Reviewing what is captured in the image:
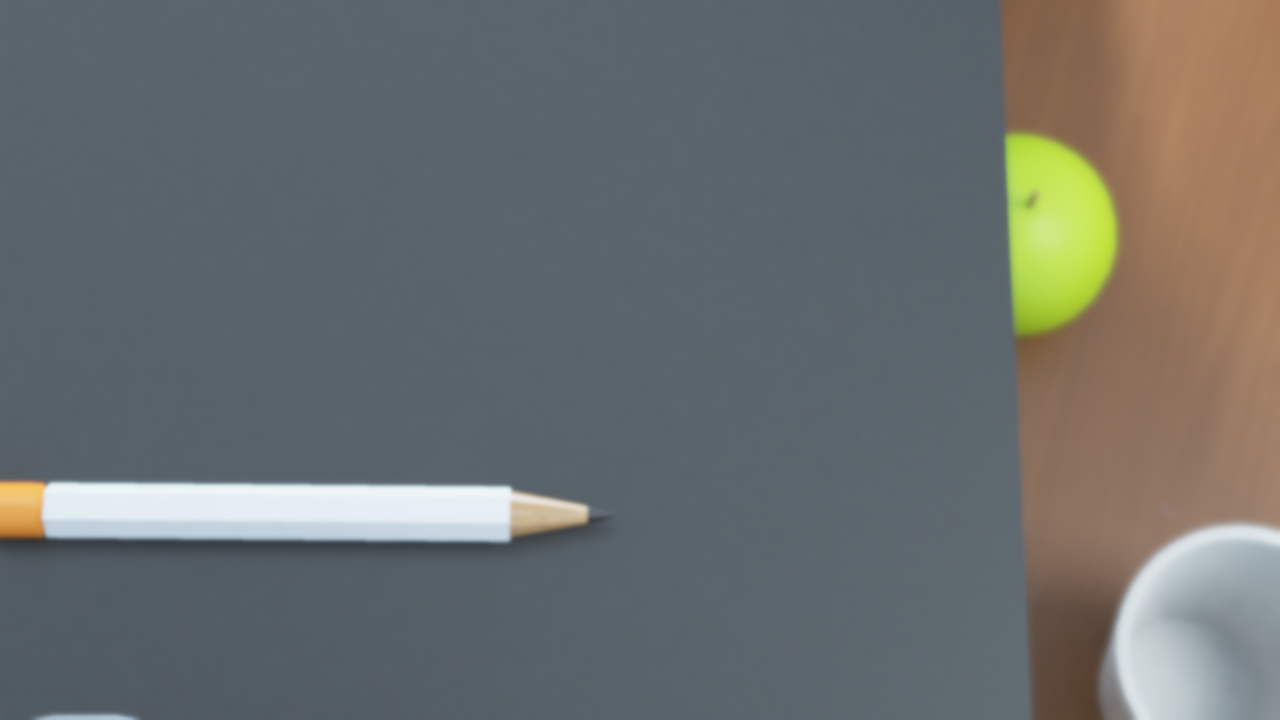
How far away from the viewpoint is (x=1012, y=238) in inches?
29.07

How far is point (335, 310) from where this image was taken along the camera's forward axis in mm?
376

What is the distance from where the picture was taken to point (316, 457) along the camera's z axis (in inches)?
14.54

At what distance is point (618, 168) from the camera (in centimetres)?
38.3

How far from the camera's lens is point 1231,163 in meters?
0.805

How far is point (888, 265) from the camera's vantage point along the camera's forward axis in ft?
1.246

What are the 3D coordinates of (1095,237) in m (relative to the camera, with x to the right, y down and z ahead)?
(0.135, -0.036, 0.746)

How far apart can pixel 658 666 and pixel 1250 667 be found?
0.437m

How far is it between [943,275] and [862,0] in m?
0.046

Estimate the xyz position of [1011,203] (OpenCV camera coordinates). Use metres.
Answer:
(0.110, -0.046, 0.740)

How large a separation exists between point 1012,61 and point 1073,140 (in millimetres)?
33

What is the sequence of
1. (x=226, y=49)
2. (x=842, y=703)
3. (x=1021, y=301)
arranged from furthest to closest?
1. (x=1021, y=301)
2. (x=226, y=49)
3. (x=842, y=703)

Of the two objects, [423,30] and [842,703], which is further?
[423,30]

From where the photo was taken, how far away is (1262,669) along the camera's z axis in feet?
2.458

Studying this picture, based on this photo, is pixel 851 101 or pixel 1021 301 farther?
pixel 1021 301

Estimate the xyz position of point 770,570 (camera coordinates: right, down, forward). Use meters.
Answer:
(0.019, 0.031, 0.367)

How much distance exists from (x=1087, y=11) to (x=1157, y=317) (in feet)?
0.346

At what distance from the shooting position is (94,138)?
15.03 inches

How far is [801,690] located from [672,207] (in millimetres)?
76

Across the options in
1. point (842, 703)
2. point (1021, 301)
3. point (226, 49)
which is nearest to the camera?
point (842, 703)

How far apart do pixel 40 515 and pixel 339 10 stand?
3.58 inches

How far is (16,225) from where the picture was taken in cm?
37.8
